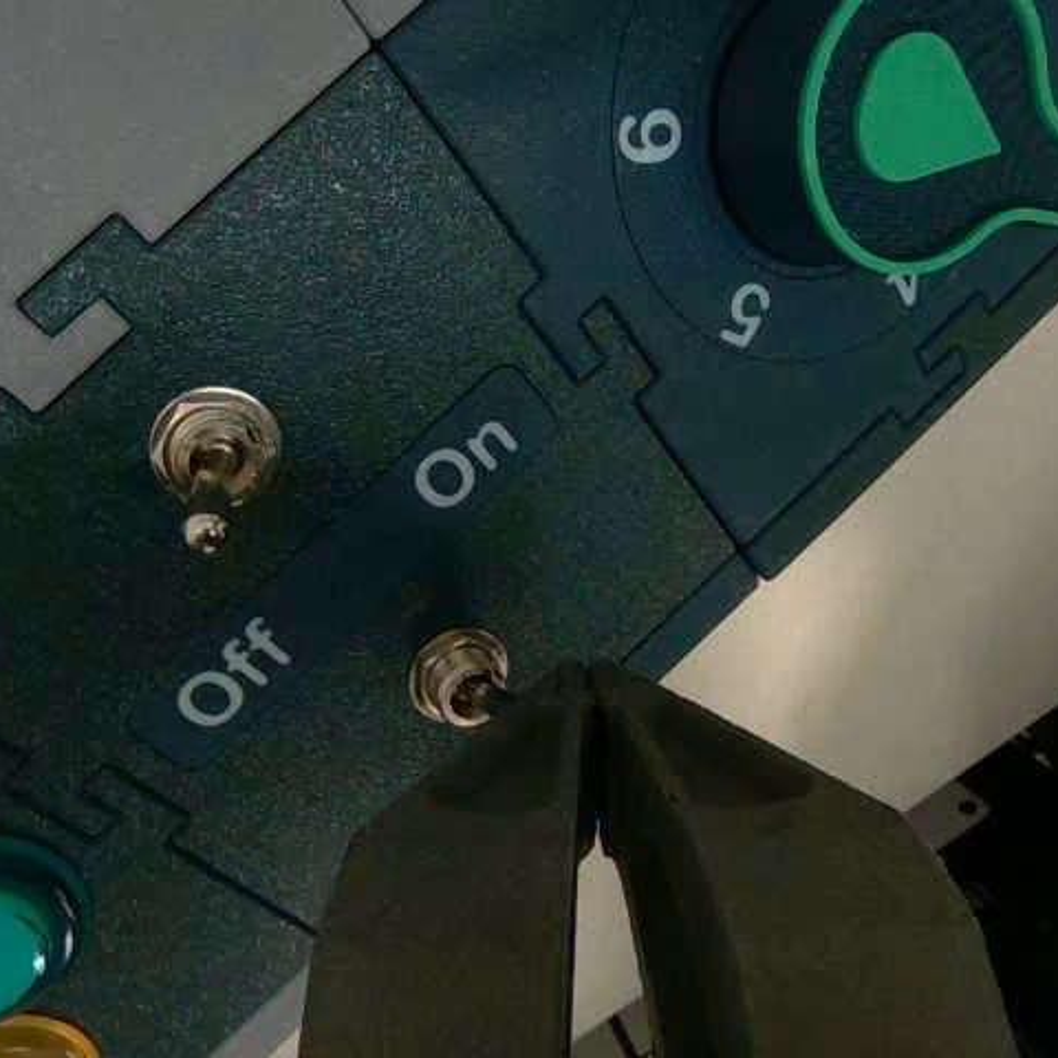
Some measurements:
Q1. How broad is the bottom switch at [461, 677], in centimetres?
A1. 1.6 cm

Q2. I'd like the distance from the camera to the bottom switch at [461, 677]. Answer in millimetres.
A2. 154 mm

